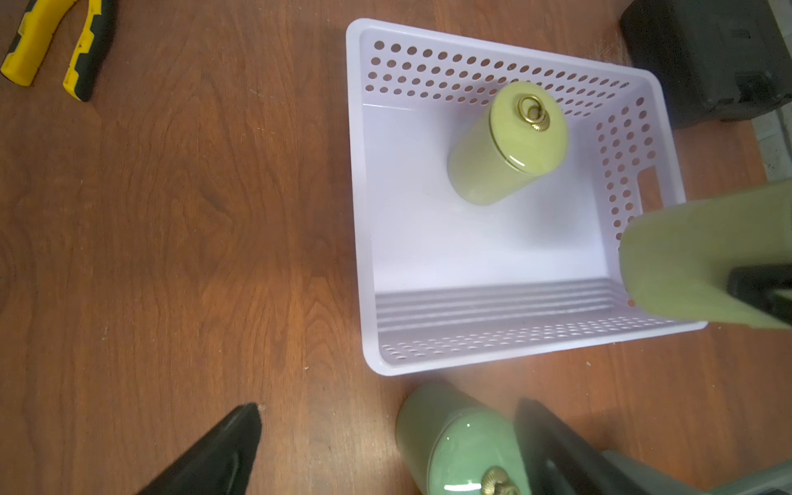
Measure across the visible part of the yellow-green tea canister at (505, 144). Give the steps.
True span ≈ 7.3 cm
Edge pixels: (476, 121), (542, 175)
Span in the image = sqrt((542 - 476)^2 + (175 - 121)^2) = 85 px
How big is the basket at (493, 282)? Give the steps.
True span ≈ 26.1 cm
Edge pixels: (490, 42), (536, 353)
Span in the image = sqrt((536 - 490)^2 + (353 - 42)^2) = 314 px
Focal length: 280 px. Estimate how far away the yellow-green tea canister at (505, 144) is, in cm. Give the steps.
Depth = focal length * true span / span in the image = 280 * 7.3 / 85 = 24.0 cm
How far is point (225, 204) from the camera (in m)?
0.253
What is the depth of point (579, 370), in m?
0.319
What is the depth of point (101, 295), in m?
0.220
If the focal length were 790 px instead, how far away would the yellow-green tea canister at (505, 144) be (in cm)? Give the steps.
Depth = focal length * true span / span in the image = 790 * 7.3 / 85 = 67.8 cm
